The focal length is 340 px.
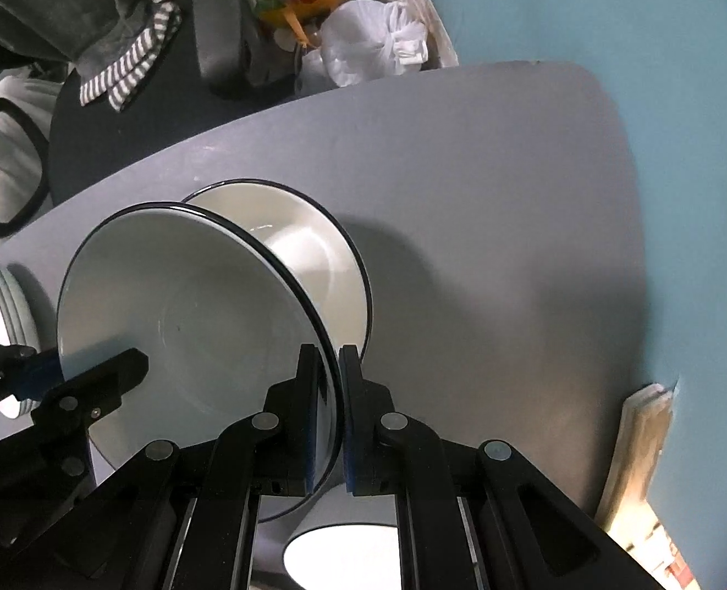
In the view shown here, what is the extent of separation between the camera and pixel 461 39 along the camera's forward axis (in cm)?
35.9

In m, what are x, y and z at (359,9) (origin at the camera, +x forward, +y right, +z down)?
(0.417, 0.010, -0.473)

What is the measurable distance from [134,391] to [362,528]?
0.434 ft

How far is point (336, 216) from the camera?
0.593 ft

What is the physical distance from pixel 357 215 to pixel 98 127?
0.548 meters

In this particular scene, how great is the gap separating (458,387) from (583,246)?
0.114 meters

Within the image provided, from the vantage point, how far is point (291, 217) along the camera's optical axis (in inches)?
5.09

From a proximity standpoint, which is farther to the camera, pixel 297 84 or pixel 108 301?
pixel 297 84

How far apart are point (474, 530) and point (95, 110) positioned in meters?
0.693

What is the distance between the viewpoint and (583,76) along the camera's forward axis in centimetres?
15.2

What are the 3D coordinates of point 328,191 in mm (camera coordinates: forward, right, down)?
(178, -19, -56)

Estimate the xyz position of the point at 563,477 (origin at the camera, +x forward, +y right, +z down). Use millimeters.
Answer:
(202, 159, 143)

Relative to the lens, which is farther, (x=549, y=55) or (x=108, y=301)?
(x=549, y=55)

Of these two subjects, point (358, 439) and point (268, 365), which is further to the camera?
point (268, 365)

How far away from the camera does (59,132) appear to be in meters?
0.392

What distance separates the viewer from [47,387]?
0.083m

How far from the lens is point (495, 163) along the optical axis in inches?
6.65

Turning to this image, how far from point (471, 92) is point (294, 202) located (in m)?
0.125

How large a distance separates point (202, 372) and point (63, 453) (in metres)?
0.079

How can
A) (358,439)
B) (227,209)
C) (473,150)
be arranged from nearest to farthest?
(358,439) → (227,209) → (473,150)

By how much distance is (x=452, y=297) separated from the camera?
18.4cm

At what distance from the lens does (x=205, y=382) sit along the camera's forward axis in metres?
0.136

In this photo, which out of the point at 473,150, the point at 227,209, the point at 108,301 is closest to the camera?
the point at 108,301
